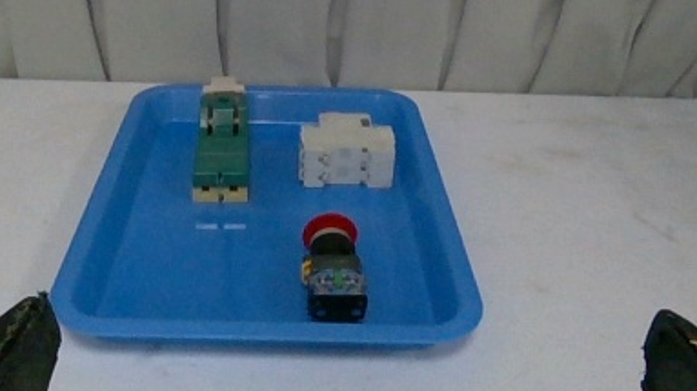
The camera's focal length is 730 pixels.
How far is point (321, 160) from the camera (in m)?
0.585
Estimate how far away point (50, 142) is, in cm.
66.8
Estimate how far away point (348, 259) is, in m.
0.469
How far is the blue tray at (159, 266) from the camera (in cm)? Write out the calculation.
True size ≈ 25.9 cm
Edge pixels: (86, 212), (453, 219)
Size in pixels = √((453 − 86)² + (219 − 212)²) = 367 px
Depth = focal length × true size ÷ size in pixels = 730 × 25.9 ÷ 367 = 51.5 cm
